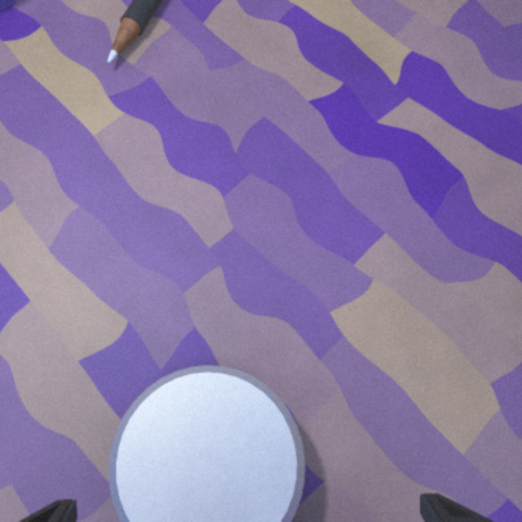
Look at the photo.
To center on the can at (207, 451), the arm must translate left.
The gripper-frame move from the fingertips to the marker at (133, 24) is 7.1 centimetres to the left, 18.3 centimetres up and 23.4 centimetres forward.
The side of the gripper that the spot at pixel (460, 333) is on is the right.
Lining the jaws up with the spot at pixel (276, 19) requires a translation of 2.2 centimetres to the right and 19.3 centimetres up.
